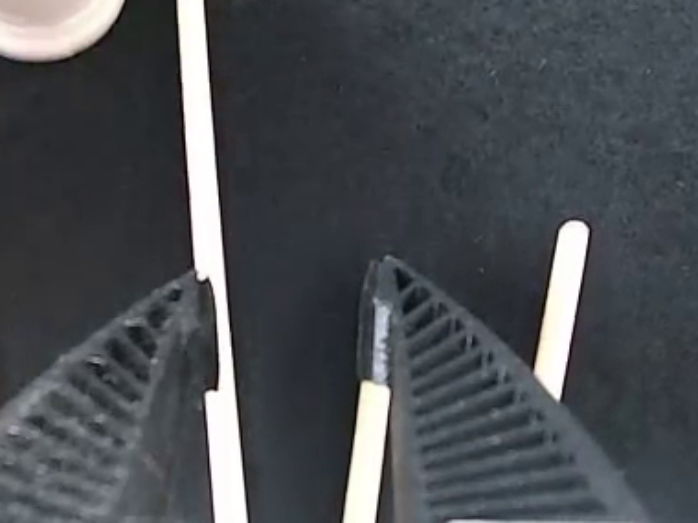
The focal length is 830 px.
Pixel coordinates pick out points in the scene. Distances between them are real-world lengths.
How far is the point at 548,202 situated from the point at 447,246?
0.025 m

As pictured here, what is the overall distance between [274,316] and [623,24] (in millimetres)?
106

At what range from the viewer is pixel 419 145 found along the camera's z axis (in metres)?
0.182

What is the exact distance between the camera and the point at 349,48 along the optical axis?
7.28 inches

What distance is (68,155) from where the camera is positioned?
0.556 feet

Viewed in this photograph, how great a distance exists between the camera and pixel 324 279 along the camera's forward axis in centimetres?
17.2

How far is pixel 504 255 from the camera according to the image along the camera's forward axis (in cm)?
18.0

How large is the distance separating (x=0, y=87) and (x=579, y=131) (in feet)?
0.415

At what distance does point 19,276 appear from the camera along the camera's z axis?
16.3cm

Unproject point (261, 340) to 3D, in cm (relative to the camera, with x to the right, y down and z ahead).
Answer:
(-1.8, 1.6, 16.8)

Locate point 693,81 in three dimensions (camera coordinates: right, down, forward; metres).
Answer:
(0.078, -0.041, 0.195)

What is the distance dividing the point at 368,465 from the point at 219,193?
6.2cm

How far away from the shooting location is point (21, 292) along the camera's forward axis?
0.532ft

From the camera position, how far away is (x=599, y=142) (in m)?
0.189

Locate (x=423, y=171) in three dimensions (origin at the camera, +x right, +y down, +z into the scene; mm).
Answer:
(16, -19, 181)

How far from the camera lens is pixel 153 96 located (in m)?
0.175

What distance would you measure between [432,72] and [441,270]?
4.5 cm

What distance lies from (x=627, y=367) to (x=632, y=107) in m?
0.058
